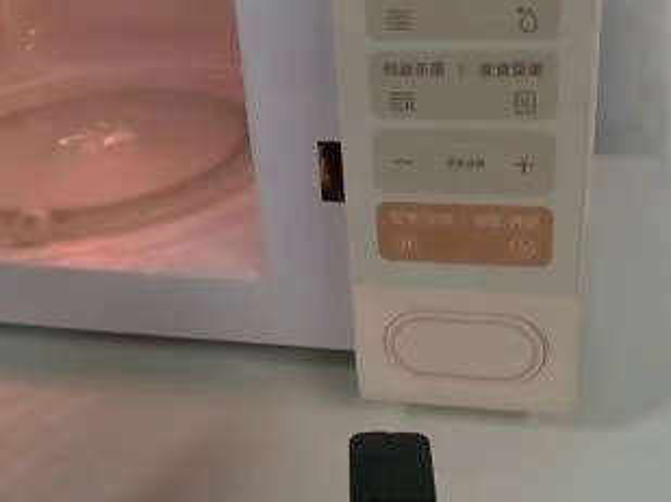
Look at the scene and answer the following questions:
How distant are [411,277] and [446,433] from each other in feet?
0.233

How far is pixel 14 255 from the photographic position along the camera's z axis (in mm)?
377

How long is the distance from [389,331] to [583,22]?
13.0 centimetres

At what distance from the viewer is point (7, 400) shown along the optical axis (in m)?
0.369

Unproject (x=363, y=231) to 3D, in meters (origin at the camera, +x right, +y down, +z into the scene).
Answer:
(0.010, -0.007, 0.297)

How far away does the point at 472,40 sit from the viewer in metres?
0.255

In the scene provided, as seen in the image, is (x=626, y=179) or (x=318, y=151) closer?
(x=318, y=151)

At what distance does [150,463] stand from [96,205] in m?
0.134

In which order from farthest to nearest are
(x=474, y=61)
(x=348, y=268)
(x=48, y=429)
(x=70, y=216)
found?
(x=70, y=216) → (x=48, y=429) → (x=348, y=268) → (x=474, y=61)

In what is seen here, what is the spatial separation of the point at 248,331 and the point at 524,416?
115 millimetres

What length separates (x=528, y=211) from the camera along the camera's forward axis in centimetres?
28.0

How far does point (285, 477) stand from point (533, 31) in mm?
181

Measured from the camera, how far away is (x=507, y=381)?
1.039ft

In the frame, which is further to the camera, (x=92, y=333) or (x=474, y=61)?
(x=92, y=333)

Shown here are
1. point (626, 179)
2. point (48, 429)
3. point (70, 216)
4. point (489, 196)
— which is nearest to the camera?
point (489, 196)

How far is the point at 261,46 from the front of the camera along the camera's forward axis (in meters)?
0.271

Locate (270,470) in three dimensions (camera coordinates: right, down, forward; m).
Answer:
(-0.024, 0.080, 0.326)

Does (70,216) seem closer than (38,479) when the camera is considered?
No

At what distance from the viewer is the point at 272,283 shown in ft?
1.110

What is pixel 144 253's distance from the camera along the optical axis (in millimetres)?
372

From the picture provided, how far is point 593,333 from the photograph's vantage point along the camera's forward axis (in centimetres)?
38.4

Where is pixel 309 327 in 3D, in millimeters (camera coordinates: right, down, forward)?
(-10, 29, 345)

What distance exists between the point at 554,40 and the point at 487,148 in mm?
41
